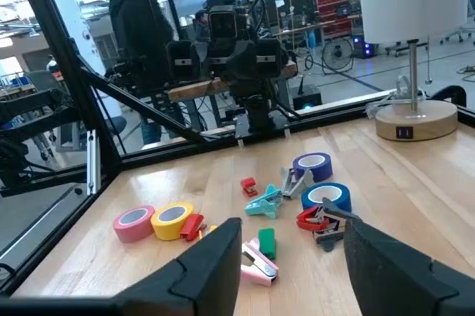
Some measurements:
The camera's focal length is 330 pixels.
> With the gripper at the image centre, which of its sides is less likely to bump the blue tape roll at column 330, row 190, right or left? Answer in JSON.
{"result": "left"}
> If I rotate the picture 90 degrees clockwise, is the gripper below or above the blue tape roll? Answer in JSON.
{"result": "above"}
